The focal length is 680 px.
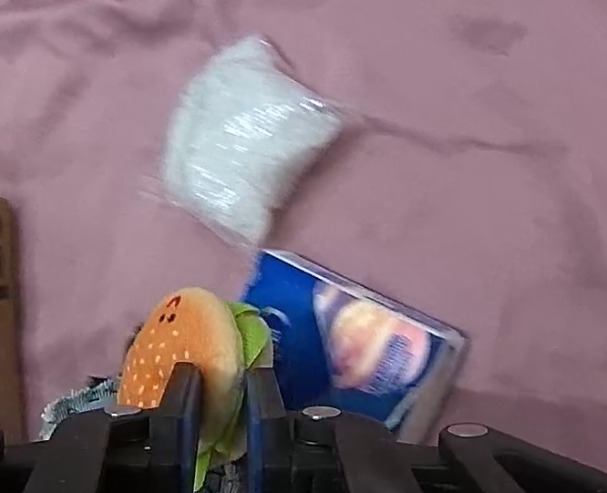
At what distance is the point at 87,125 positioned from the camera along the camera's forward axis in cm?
31.1

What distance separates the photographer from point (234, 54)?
9.51 inches

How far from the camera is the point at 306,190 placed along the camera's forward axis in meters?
0.232

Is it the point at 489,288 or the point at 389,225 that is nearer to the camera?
the point at 489,288

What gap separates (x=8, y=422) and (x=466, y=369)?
0.704ft

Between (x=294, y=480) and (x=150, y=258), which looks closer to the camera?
(x=294, y=480)

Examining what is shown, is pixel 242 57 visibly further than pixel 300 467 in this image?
Yes

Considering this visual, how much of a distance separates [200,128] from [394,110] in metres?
0.066

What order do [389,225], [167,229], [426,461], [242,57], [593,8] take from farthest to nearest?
1. [167,229]
2. [242,57]
3. [389,225]
4. [593,8]
5. [426,461]

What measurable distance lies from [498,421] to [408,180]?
3.11 inches

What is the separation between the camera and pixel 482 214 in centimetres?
19.7

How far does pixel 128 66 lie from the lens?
0.985 ft

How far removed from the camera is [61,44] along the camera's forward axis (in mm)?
323

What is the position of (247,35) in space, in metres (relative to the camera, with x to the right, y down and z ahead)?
(-0.021, -0.083, 0.260)

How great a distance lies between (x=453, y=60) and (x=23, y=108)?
9.45 inches

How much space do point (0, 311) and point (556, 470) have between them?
28.8 cm

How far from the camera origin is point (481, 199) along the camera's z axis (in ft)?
0.650

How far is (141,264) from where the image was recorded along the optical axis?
27.6cm

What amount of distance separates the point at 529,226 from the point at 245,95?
0.102 metres

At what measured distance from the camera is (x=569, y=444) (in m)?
0.169

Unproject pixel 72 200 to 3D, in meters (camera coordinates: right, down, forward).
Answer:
(-0.108, -0.022, 0.308)

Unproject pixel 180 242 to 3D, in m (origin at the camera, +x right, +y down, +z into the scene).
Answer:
(-0.048, -0.001, 0.265)

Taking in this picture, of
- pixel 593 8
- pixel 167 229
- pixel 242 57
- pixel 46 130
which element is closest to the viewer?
pixel 593 8
